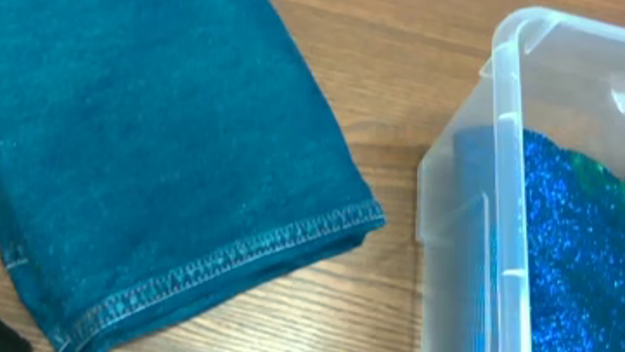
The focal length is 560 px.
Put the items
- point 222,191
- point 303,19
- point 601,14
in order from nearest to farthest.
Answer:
point 222,191
point 303,19
point 601,14

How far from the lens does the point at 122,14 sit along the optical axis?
337mm

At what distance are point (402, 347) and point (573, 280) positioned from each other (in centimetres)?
10.8

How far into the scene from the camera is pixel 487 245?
0.30 m

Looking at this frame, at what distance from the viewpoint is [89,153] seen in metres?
0.30

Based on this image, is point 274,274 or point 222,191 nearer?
point 222,191

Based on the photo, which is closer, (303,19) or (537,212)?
(537,212)

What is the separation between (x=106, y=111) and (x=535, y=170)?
0.842 ft

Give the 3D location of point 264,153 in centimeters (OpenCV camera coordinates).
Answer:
(-2.8, -1.2, 32.1)

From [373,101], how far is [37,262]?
27.1 centimetres

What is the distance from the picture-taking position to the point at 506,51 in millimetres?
308

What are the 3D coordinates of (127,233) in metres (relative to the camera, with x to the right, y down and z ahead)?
(-0.096, 0.029, 0.280)

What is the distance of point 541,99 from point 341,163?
0.14 m

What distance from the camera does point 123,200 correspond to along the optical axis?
0.29 meters

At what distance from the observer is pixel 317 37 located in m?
0.45

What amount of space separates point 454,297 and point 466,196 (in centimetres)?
5.9

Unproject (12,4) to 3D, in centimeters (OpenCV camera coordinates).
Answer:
(-17.5, -10.1, 31.6)

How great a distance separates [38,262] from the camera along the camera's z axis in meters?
0.27

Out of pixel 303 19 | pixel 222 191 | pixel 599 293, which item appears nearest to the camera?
pixel 222 191

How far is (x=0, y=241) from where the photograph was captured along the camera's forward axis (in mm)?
301

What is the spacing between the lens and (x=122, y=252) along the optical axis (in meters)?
0.27

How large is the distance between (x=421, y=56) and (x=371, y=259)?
18.2 cm

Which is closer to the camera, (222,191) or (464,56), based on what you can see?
(222,191)
